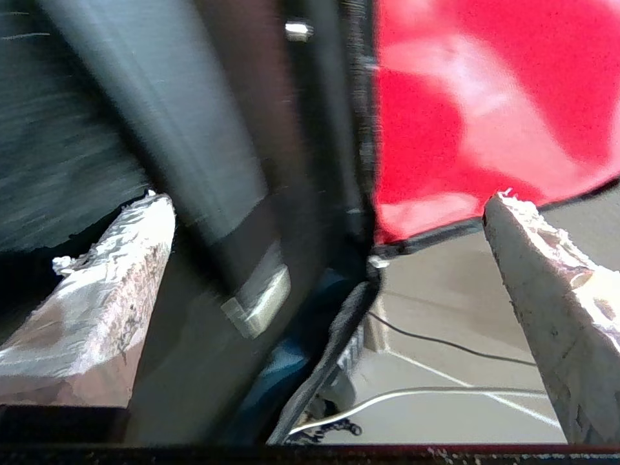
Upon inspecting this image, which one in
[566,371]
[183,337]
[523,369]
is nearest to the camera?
[566,371]

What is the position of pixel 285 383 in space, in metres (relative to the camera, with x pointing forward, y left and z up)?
(0.233, 0.014, -0.085)

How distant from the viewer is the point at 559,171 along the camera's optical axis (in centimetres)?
25.3

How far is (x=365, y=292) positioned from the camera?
0.275 meters

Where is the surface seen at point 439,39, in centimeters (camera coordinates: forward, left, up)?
(19.6, -6.0, 9.0)

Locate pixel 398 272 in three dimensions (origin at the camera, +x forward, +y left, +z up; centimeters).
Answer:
(56.3, -11.8, -5.3)

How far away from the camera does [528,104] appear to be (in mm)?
222

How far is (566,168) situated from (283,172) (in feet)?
0.595

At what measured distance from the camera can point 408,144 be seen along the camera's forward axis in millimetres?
237

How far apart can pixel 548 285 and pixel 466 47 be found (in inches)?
5.94

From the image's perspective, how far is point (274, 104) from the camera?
0.516ft

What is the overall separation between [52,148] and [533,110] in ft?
0.740

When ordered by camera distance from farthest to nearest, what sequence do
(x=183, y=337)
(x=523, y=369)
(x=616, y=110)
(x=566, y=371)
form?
(x=523, y=369) > (x=616, y=110) > (x=183, y=337) > (x=566, y=371)

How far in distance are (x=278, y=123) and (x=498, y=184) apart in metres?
0.158

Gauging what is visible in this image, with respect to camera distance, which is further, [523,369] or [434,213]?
[523,369]

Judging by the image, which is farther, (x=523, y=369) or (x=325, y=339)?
(x=523, y=369)

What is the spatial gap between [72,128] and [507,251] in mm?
112

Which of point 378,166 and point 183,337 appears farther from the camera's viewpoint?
point 378,166

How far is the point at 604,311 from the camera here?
0.078 meters

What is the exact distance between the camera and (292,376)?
0.236 metres

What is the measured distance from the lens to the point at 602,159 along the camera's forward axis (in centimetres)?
24.9

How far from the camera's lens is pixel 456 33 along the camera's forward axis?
19.5 centimetres

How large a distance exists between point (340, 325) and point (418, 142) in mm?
117
